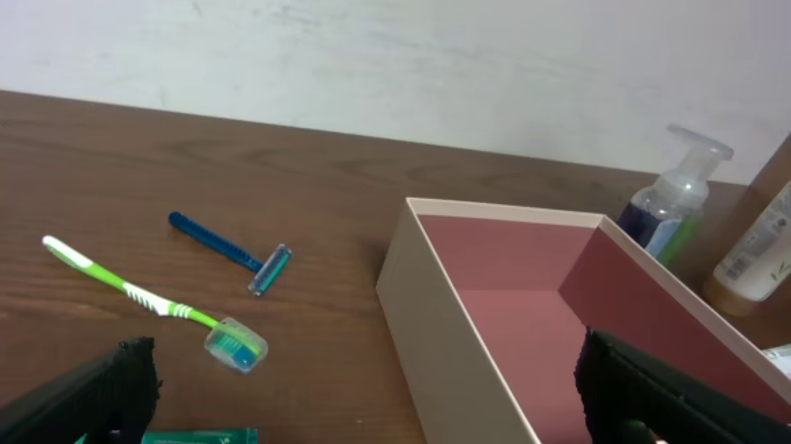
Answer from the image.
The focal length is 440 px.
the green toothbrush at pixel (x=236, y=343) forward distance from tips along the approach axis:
14.6 cm
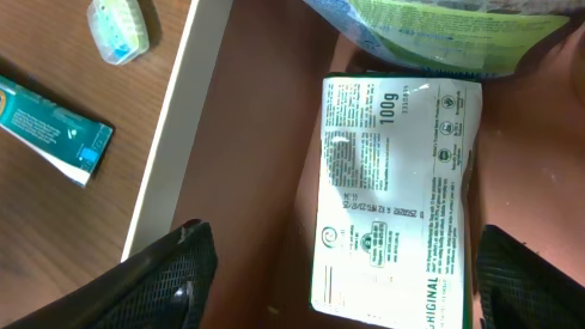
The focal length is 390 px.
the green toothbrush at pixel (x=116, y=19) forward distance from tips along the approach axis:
12.4 cm
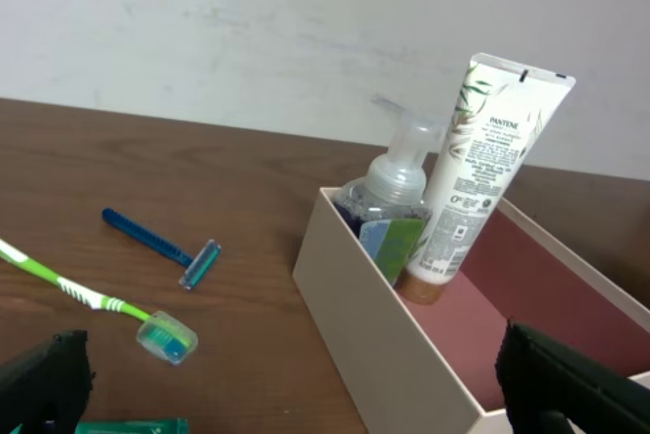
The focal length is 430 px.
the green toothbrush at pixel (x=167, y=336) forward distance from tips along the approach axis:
14.6 cm
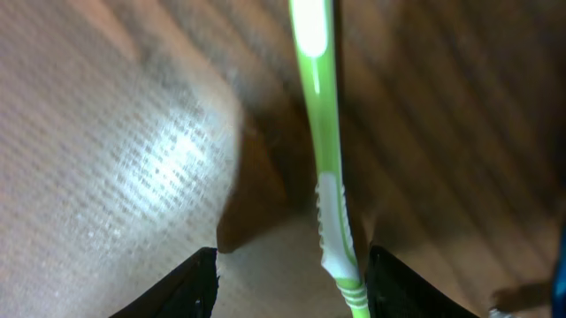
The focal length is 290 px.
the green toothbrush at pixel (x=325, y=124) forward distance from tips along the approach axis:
1.0 cm
